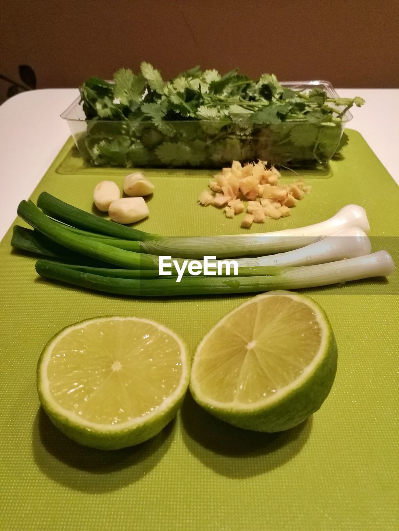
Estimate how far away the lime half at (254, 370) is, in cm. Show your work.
Edges: (192, 361), (337, 361)
True size ≈ 4.9 cm
Size in the image = 337 - 192 = 145 px
Focal length ≈ 410 px
Distance = focal length × true size / size in the image = 410 × 4.9 / 145 = 13.9 cm
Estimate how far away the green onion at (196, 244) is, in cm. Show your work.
Edges: (37, 204), (305, 246)
True size ≈ 13.7 cm
Size in the image = √((305 - 37)² + (246 - 204)²) = 271 px
Distance = focal length × true size / size in the image = 410 × 13.7 / 271 = 20.7 cm
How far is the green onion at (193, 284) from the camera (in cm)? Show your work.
Edges: (42, 278), (394, 266)
True size ≈ 16.3 cm
Size in the image = √((394 - 42)² + (278 - 266)²) = 352 px
Distance = focal length × true size / size in the image = 410 × 16.3 / 352 = 19.0 cm
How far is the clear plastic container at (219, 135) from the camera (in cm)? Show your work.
Edges: (73, 139), (351, 119)
True size ≈ 17.4 cm
Size in the image = √((351 - 73)² + (139 - 119)²) = 279 px
Distance = focal length × true size / size in the image = 410 × 17.4 / 279 = 25.6 cm
